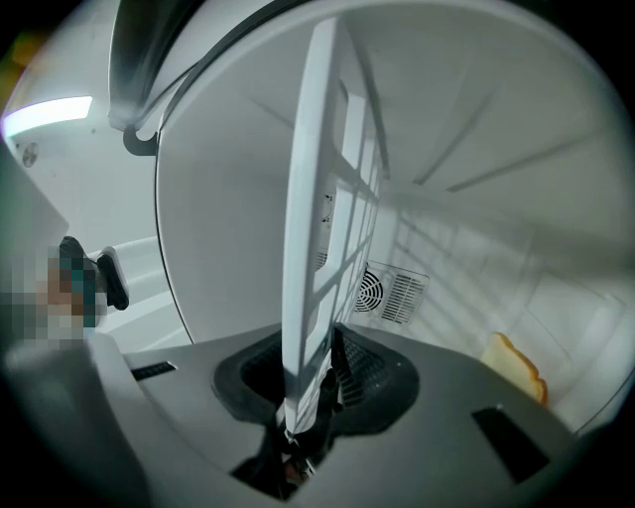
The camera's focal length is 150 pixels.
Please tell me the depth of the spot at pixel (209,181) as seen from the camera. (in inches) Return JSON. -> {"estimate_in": 4.9}
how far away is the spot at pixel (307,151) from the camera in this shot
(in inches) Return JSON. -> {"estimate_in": 1.5}
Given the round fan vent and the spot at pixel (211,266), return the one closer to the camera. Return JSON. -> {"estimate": "spot at pixel (211,266)"}
